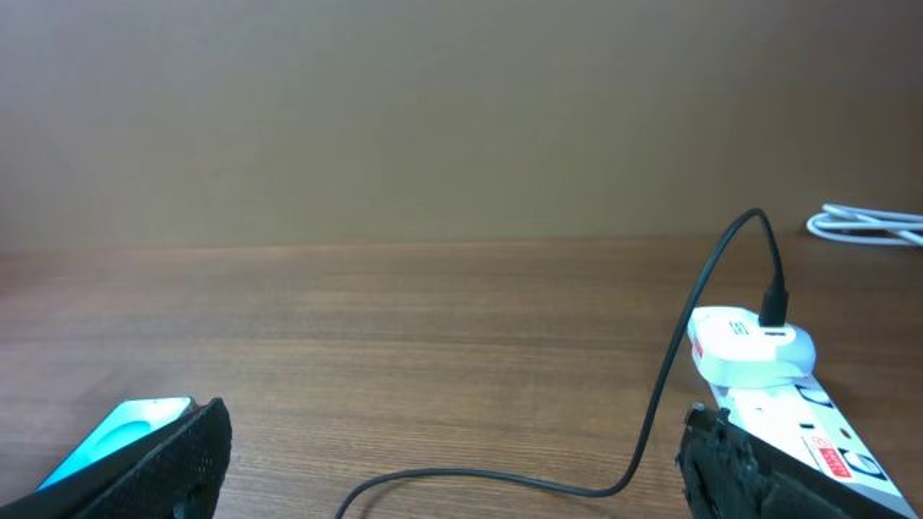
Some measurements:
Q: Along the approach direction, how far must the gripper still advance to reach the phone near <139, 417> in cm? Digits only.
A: 20.8
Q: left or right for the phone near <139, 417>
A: left
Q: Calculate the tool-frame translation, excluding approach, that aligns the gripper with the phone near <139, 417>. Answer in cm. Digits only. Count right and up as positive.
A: (-25.3, -19.6)
